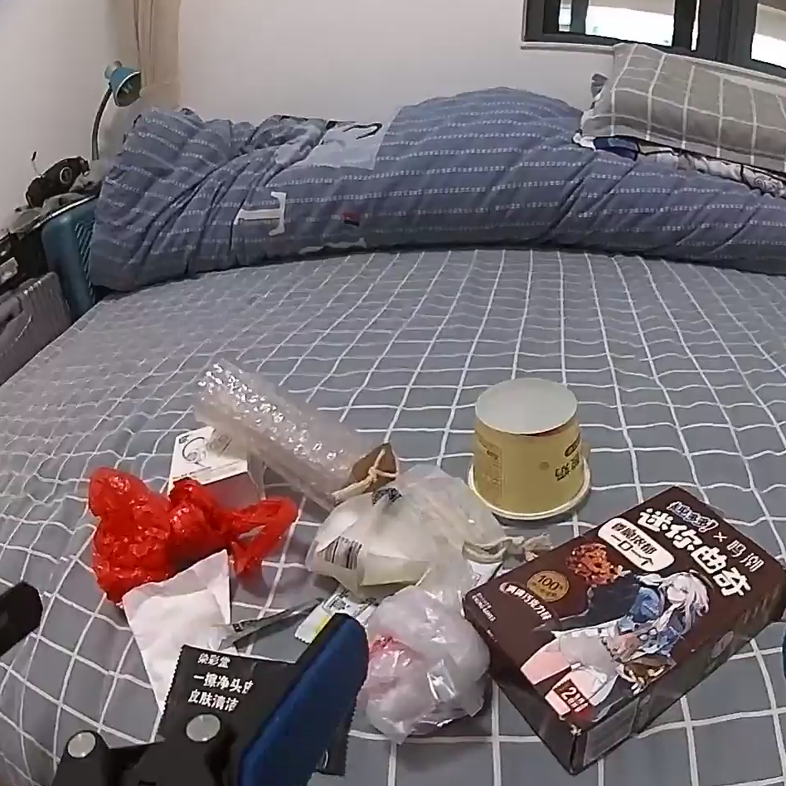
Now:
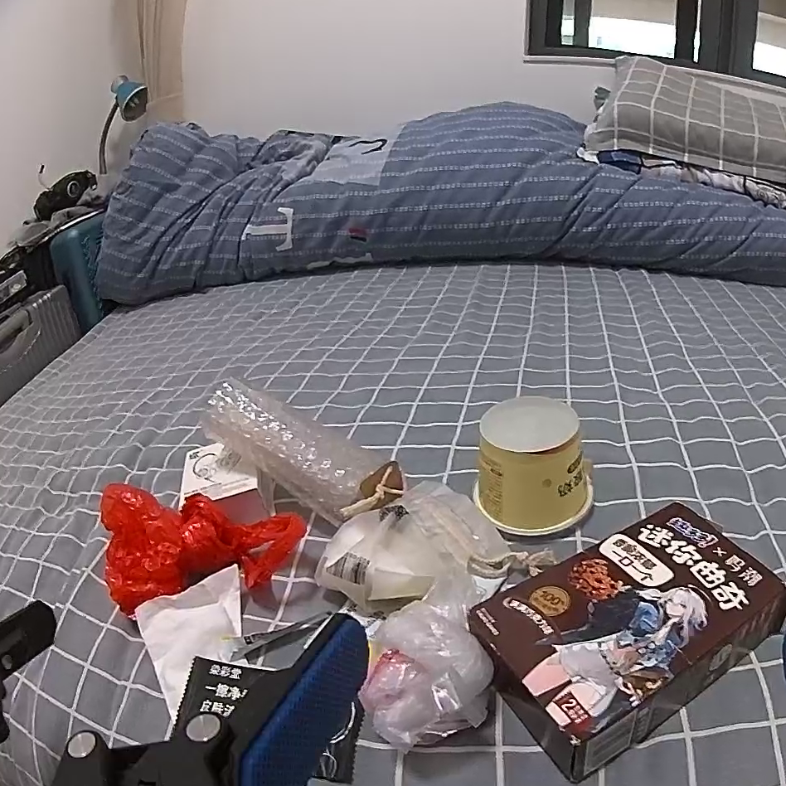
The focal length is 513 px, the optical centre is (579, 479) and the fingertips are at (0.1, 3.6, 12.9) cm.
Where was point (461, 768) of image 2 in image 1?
[457, 758]
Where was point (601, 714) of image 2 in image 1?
[602, 702]
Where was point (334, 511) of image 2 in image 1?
[326, 494]
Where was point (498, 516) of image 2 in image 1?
[494, 500]
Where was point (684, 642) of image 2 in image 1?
[686, 628]
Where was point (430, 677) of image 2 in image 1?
[425, 665]
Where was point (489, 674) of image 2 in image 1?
[486, 661]
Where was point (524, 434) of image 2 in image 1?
[521, 416]
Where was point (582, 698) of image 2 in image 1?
[582, 686]
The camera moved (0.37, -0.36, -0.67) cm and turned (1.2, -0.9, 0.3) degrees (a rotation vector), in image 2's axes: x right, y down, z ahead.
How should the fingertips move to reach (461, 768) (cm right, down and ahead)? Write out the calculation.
In image 1: (457, 758)
Lens distortion: too large to triangulate
Depth by eye: about 21.2 cm
Right of the camera: about -5.6 cm
Down from the camera: about 13.8 cm
From the fingertips = (right, down, depth) - fingertips = (-5.6, 13.8, 21.2) - (0.1, 3.6, 12.9) = (-5.7, 10.2, 8.3) cm
Would closing now pinch that exact spot? no
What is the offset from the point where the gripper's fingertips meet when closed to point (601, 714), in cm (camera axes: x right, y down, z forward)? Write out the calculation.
In image 1: (602, 702)
Lens distortion: large, but it mostly cancels out here
Without the rotation = (602, 702) rotated by (-1.2, 0.9, -0.3) degrees = (612, 715)
Shift in x = 612 - 601 = 11 px
Pixels from centre = 612 - 579 = 33 px
Depth = (focal length * move right - pixels from centre * move ahead) / shift = (513 * 0.37 - 33 * (-0.67)) / 11 = (189.81 - (-22.11)) / 11 = 211.92 / 11 = 19.3 cm
Right of the camera: about 0.9 cm
Down from the camera: about 9.5 cm
From the fingertips = (right, down, depth) - fingertips = (0.9, 9.5, 19.3) - (0.1, 3.6, 12.9) = (0.8, 5.9, 6.4) cm
Would closing now pinch that exact spot? no
